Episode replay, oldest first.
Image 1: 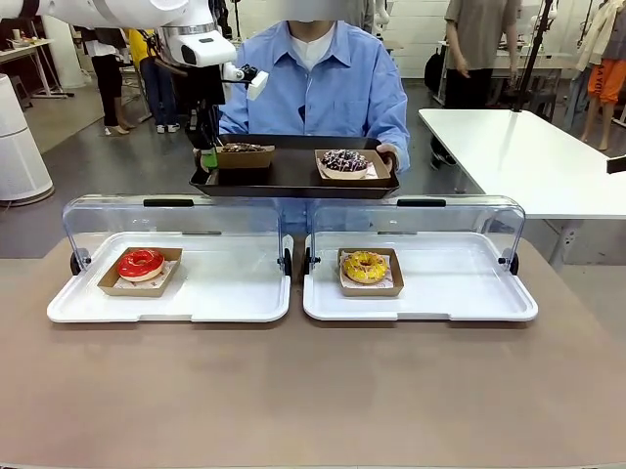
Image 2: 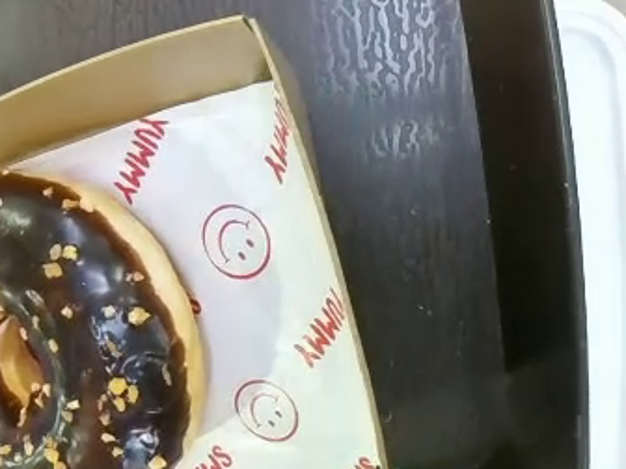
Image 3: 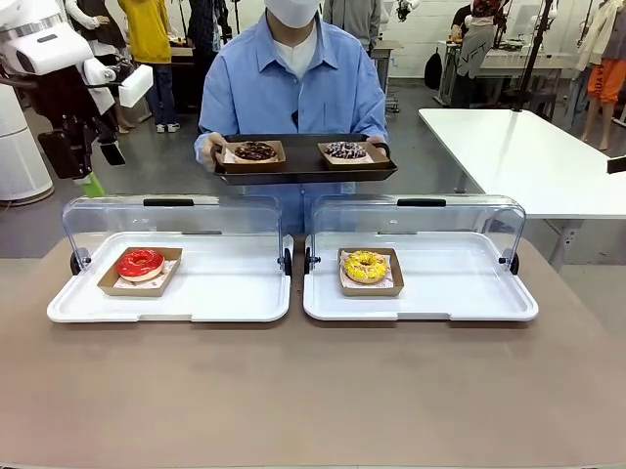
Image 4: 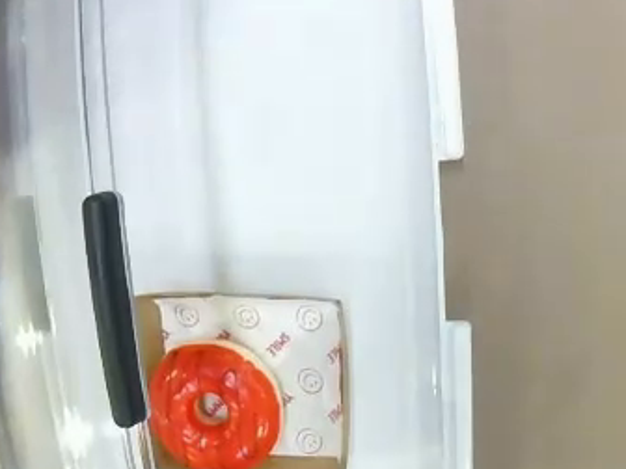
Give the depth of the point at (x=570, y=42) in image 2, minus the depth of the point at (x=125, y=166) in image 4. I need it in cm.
-9.4
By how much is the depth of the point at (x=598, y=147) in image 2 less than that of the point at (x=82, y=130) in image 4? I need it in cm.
8.3
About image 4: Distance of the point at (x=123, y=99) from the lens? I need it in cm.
44.5
